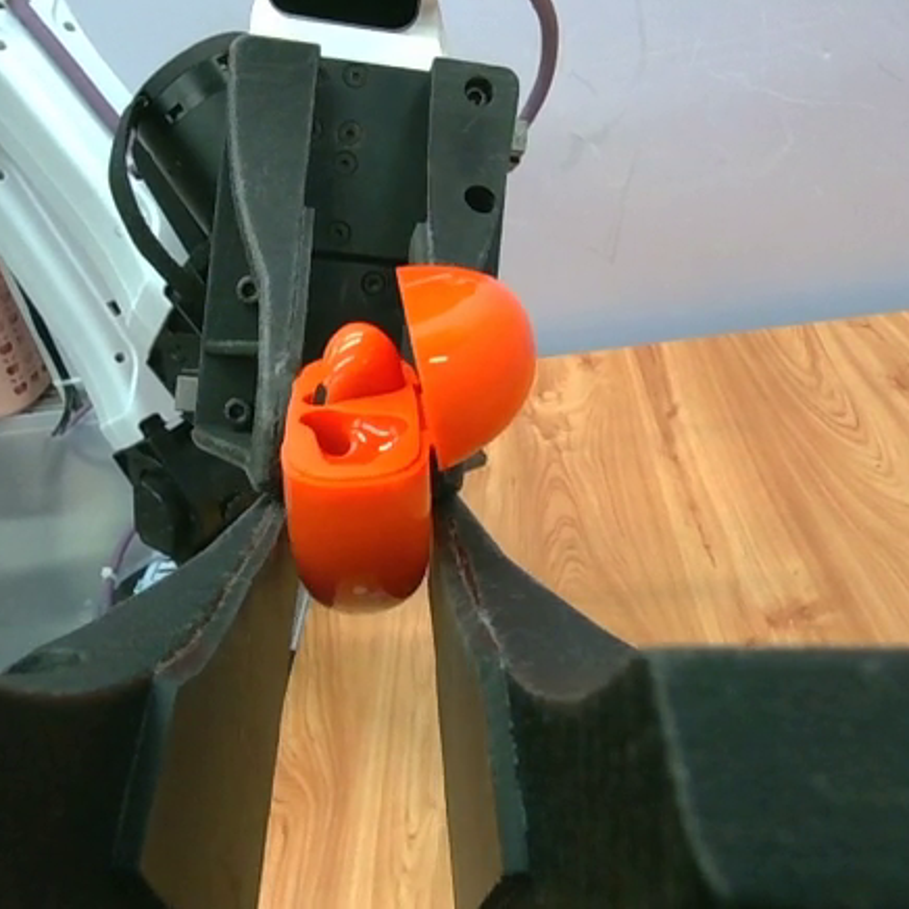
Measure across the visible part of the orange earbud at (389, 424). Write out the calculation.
Actual size ≈ 5.0 cm
Edge pixels: (302, 579), (476, 273)
Size in the image = sqrt((476 - 302)^2 + (579 - 273)^2) = 352 px
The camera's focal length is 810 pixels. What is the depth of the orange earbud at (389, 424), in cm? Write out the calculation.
Depth = focal length * actual size / size in the image = 810 * 5.0 / 352 = 11.5 cm
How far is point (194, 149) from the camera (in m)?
0.273
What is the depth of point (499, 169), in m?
0.192
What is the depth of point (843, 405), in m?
0.587
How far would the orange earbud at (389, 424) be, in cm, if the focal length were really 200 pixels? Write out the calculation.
Depth = focal length * actual size / size in the image = 200 * 5.0 / 352 = 2.8 cm
